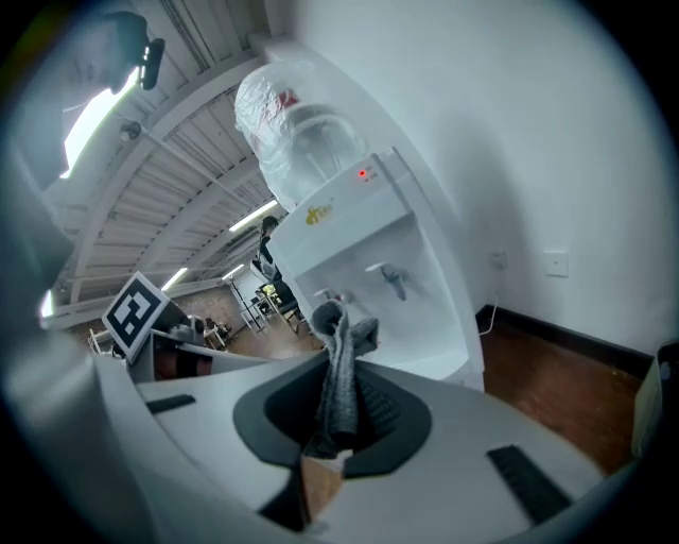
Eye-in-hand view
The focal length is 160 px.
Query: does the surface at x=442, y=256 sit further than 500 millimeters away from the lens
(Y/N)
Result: N
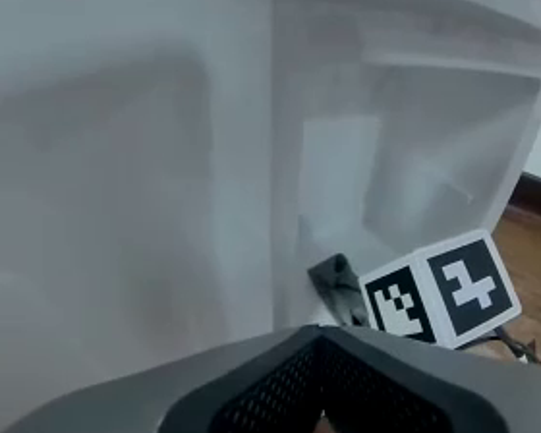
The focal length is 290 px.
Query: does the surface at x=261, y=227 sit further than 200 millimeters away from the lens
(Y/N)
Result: N
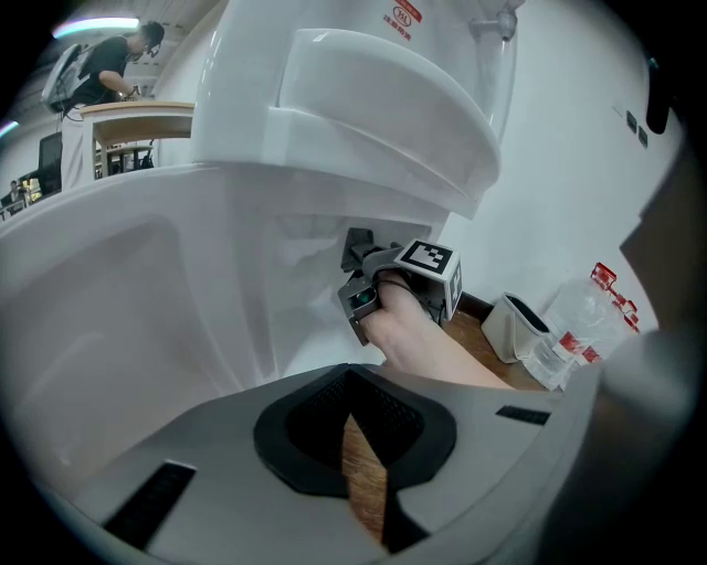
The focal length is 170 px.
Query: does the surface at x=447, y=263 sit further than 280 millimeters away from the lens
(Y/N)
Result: N
